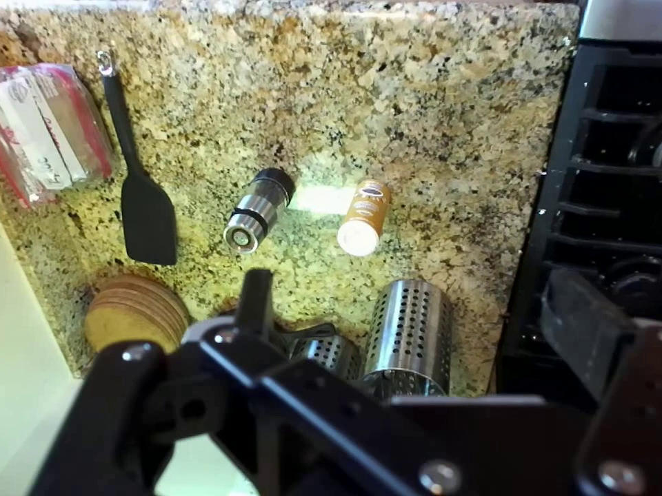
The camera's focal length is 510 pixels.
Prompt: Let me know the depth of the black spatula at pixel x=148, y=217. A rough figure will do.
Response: 80 cm or so.

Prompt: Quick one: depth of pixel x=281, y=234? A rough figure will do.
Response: I'd estimate 78 cm.

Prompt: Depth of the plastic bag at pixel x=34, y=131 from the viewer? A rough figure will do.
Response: About 67 cm from the camera.

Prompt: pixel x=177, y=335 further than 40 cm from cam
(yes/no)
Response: yes

